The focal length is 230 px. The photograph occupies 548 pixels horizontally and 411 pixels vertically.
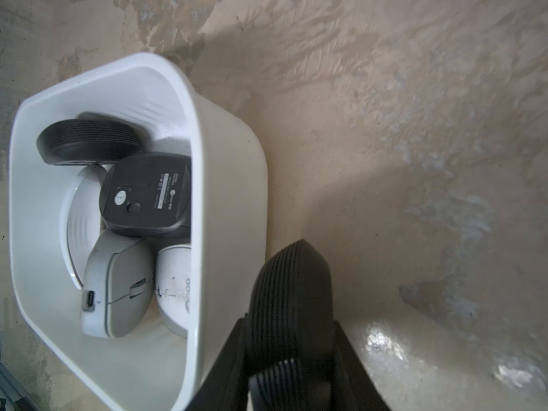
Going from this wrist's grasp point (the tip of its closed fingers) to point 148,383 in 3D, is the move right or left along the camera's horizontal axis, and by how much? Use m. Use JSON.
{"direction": "left", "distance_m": 0.077}

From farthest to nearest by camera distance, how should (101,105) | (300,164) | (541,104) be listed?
(101,105) > (300,164) > (541,104)

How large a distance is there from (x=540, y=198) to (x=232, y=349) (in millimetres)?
126

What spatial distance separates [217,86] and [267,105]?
0.163ft

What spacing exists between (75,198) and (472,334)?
287 millimetres

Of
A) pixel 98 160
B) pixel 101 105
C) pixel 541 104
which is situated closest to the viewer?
pixel 541 104

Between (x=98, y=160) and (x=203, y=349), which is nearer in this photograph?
(x=203, y=349)

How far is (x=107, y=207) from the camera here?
7.09 inches

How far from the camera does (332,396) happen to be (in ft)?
0.238

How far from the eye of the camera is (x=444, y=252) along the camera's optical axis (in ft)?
0.331

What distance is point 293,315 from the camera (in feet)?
0.234

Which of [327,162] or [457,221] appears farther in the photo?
[327,162]

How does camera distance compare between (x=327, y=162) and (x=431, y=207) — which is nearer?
(x=431, y=207)

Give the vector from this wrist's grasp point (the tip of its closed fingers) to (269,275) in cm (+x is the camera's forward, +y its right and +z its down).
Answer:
(-1.1, -0.8, -2.6)

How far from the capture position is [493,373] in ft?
0.303

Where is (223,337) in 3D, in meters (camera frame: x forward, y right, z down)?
(0.108, -0.022, 0.056)

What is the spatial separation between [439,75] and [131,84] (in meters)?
0.154

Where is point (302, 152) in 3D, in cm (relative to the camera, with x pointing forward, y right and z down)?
(13.8, 1.8, -3.0)

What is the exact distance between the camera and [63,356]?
15.9 centimetres

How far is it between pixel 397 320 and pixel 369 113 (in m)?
0.099

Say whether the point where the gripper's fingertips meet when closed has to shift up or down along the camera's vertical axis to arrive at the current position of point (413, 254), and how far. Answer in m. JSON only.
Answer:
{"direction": "up", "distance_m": 0.028}

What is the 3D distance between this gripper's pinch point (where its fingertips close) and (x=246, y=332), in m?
0.026

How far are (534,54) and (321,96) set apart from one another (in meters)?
0.088

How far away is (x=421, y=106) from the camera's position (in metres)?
0.104

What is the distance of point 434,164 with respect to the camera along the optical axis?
0.334 feet

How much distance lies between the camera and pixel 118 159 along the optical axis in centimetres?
19.4

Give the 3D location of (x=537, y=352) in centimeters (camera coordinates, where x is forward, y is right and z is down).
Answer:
(8.5, 10.4, 5.4)
